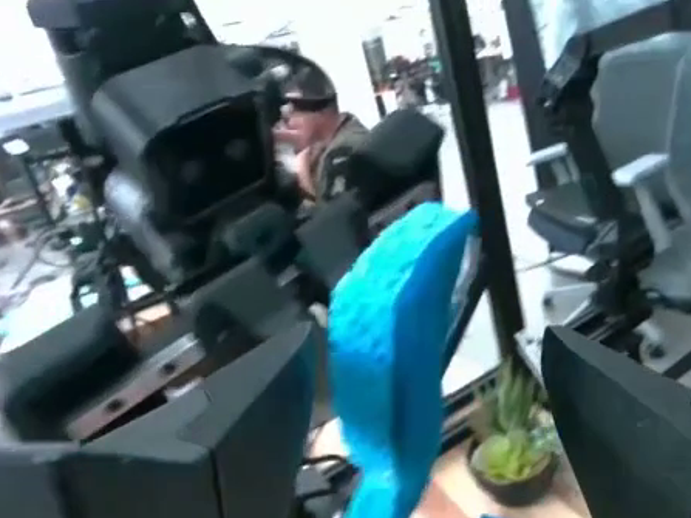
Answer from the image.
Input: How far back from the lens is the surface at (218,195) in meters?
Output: 0.199 metres
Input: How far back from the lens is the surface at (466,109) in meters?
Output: 0.560 metres
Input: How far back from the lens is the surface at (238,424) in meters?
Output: 0.065 metres
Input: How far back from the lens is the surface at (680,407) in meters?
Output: 0.065 metres
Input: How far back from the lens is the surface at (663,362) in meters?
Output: 1.819 metres
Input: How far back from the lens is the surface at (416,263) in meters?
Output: 0.105 metres
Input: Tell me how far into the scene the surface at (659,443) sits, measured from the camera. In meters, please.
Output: 0.064 metres
